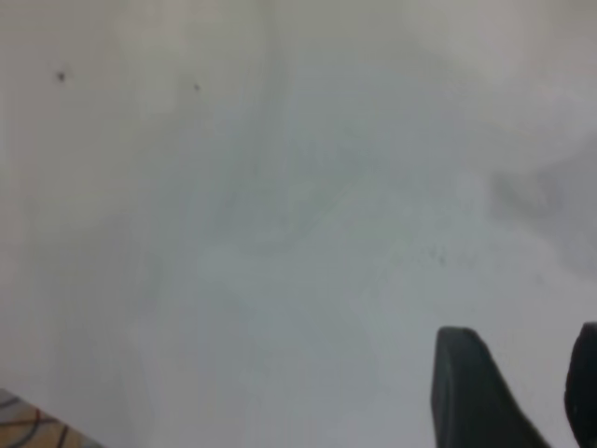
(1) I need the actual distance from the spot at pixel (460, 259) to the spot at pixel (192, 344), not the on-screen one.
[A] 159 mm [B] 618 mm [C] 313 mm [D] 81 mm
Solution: A
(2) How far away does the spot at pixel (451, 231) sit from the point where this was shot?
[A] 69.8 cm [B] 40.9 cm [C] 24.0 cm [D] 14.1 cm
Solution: C
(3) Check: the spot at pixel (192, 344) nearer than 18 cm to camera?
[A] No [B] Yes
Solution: A
